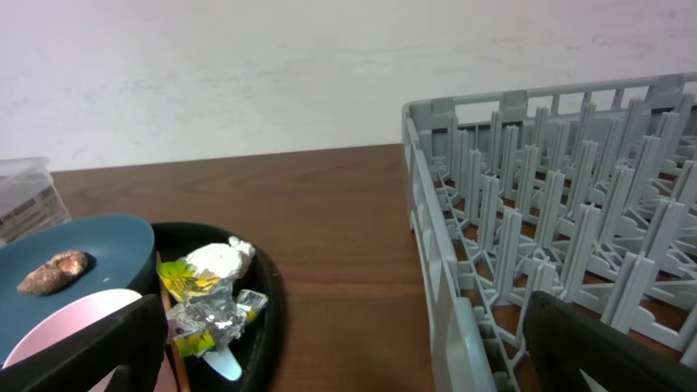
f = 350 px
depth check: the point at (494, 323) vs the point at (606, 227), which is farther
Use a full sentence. Looking at the point at (494, 323) and the point at (606, 227), the one further back is the point at (606, 227).
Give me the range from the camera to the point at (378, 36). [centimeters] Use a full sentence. The point at (378, 36) has a depth from the camera of 52.7 centimeters.
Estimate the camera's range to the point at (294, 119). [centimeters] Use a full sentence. The camera is separated from the point at (294, 119) by 60.6 centimeters.
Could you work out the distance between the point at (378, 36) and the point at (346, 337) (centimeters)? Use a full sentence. Going straight from the point at (378, 36) to the point at (346, 337) covers 42.9 centimeters.
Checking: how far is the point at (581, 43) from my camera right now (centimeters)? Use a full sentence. From the lens, the point at (581, 43) is about 50.9 centimeters away.
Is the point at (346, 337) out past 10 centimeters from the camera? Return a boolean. true
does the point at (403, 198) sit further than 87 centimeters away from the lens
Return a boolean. false
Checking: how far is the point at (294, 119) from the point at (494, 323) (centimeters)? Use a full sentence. The real-world distance between the point at (294, 119) and the point at (494, 323) is approximately 45.6 centimeters.
